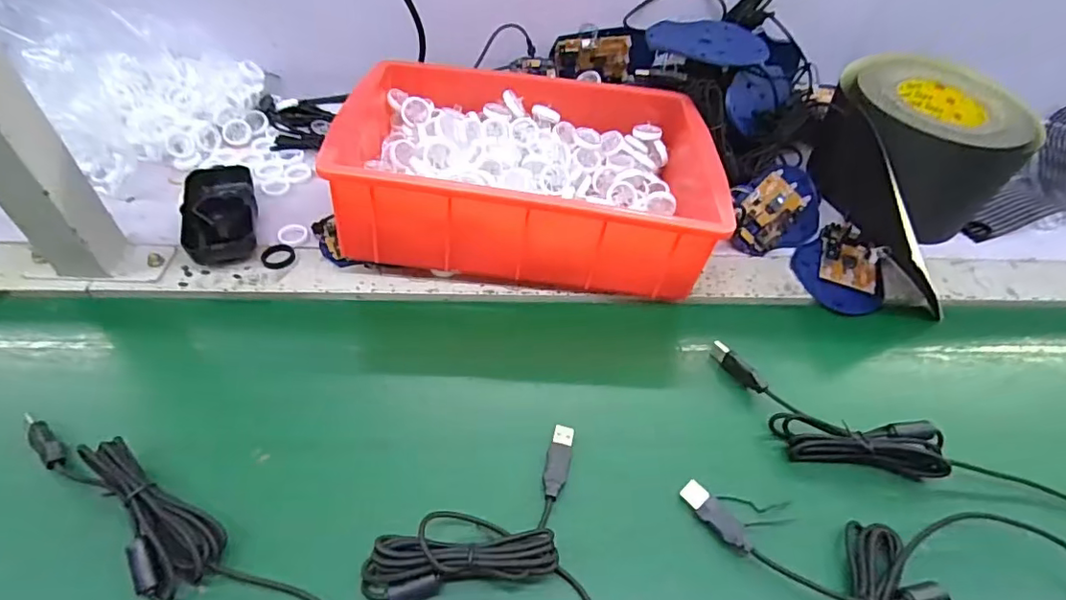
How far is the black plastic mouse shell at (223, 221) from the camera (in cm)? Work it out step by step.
Edge pixels: (218, 165), (218, 265)
True span ≈ 8.3 cm
Apparent span = 265 - 165 = 100 px
Focal length ≈ 550 px
Depth = focal length × true span / apparent span = 550 × 8.3 / 100 = 45.6 cm
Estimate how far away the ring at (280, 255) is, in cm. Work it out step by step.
Edge pixels: (260, 256), (296, 256)
True span ≈ 2.9 cm
Apparent span = 296 - 260 = 36 px
Depth = focal length × true span / apparent span = 550 × 2.9 / 36 = 44.3 cm
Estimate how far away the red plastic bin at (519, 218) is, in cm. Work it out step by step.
Edge pixels: (315, 159), (733, 208)
True span ≈ 36.1 cm
Apparent span = √((733 - 315)² + (208 - 159)²) = 421 px
Depth = focal length × true span / apparent span = 550 × 36.1 / 421 = 47.2 cm
